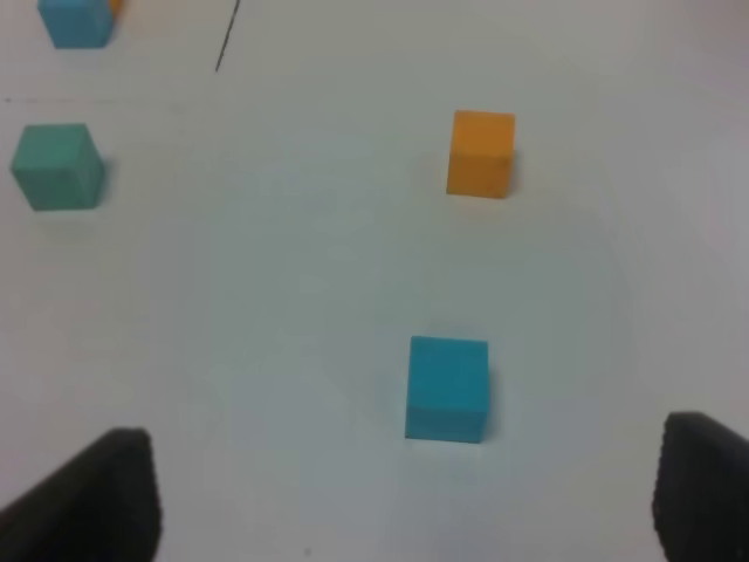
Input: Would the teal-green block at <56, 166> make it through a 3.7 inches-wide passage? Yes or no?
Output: Yes.
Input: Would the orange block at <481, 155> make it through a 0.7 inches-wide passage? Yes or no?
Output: No.
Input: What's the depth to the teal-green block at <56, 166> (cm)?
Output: That's 45.7 centimetres.
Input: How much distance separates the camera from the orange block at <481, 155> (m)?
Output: It's roughly 0.462 metres from the lens.
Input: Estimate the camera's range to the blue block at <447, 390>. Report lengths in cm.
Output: Around 36.0 centimetres.
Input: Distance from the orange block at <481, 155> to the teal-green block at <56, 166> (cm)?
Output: 27.1 centimetres or so.
